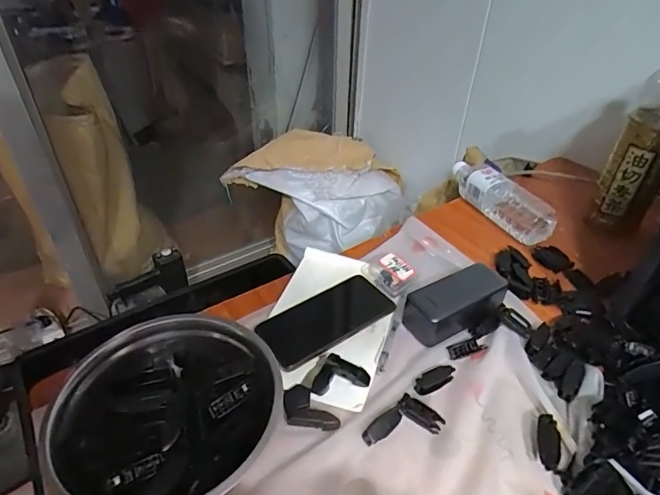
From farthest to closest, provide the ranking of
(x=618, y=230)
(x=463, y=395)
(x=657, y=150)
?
(x=618, y=230), (x=657, y=150), (x=463, y=395)

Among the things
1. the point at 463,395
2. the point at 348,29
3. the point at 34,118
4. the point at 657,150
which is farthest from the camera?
the point at 348,29

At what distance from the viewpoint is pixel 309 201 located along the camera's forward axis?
3.987ft

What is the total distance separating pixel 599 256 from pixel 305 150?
733 millimetres

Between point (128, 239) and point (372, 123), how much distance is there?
0.80 metres

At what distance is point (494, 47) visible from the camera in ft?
3.55

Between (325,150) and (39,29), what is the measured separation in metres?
1.52

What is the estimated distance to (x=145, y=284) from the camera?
1.22m

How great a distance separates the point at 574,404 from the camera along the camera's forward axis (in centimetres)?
46.3

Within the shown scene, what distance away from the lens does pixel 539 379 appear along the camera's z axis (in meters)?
0.50

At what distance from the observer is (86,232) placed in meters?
1.16

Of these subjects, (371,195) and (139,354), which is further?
(371,195)

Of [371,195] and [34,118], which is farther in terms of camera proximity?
[371,195]

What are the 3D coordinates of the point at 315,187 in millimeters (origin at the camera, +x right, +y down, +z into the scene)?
(-40, -164, 1204)

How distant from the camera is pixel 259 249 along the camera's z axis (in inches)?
57.12

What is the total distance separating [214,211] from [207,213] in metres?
0.04

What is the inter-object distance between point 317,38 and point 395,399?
1.03 m

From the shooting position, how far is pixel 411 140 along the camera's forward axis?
4.855ft

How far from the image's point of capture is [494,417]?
1.494ft

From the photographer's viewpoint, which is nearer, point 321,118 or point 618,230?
point 618,230

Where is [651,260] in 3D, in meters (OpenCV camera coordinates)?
(0.343, 0.014, 0.472)

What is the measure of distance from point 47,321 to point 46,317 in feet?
0.05

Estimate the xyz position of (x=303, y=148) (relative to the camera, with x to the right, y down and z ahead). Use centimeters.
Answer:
(-7.1, -26.2, 117.4)
